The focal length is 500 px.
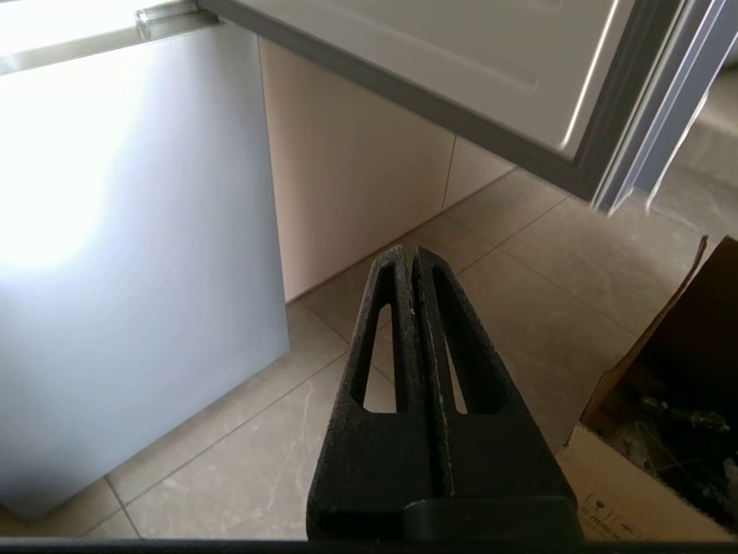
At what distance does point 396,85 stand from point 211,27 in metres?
0.336

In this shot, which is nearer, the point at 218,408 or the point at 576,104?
the point at 576,104

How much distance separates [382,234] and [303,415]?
517mm

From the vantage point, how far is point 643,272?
57.17 inches

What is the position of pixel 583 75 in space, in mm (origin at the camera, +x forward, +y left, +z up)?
(345, -149, 140)

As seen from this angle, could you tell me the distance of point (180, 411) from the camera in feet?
3.338

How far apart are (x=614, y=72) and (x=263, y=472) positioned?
0.944 m

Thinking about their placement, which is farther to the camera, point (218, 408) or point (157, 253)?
point (218, 408)

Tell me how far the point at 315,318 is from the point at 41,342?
67.4 centimetres

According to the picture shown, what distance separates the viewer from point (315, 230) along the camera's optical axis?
1.133 meters

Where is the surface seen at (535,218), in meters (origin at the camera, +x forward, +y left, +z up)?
(1.632, -0.546, 0.192)

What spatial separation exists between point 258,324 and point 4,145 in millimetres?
580

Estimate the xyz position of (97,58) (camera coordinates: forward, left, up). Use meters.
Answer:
(0.576, 0.318, 0.256)

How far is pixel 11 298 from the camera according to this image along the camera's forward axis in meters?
0.653

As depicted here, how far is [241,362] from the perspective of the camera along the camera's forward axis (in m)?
1.078

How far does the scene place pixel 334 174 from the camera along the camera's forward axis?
1.071m

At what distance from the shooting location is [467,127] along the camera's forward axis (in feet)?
1.404

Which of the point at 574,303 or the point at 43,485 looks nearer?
the point at 43,485

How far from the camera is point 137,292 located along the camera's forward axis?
0.787m

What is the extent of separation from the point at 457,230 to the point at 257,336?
778 millimetres

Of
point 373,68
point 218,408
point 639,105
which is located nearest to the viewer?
point 639,105

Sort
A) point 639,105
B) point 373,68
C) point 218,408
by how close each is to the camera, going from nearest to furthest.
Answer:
point 639,105 < point 373,68 < point 218,408

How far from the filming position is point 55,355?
2.445 feet
